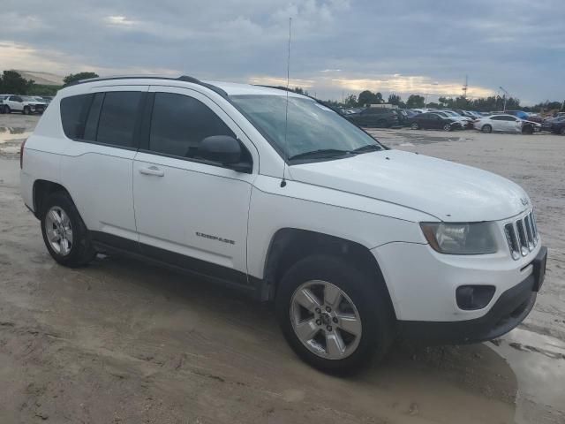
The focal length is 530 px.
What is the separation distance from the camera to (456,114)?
43469 millimetres

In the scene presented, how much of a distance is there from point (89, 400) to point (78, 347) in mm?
728

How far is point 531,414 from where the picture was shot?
3211mm

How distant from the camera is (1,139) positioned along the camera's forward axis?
20.7 m

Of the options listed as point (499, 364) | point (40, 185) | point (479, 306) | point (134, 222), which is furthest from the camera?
point (40, 185)

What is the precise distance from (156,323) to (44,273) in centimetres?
177

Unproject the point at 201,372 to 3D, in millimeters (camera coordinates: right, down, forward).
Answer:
(-543, 1077, 3545)

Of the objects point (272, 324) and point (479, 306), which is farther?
point (272, 324)

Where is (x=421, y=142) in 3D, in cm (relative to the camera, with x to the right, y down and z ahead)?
(651, -324, 2467)

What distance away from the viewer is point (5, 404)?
3160 millimetres

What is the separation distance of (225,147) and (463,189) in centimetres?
160

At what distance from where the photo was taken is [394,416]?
3.16 metres

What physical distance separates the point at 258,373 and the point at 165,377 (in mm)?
613

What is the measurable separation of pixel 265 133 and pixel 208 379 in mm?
1744

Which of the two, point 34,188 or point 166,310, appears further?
point 34,188

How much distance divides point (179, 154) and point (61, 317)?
1.66m

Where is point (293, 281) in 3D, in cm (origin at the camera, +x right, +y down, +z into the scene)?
(7, 46, 352)

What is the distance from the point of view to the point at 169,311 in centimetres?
449

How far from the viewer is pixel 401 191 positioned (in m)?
3.20

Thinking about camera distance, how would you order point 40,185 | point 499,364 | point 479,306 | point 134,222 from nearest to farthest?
point 479,306, point 499,364, point 134,222, point 40,185

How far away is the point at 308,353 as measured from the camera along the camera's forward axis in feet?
11.8

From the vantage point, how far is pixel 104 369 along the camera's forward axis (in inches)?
139

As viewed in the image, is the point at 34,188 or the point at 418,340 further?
the point at 34,188
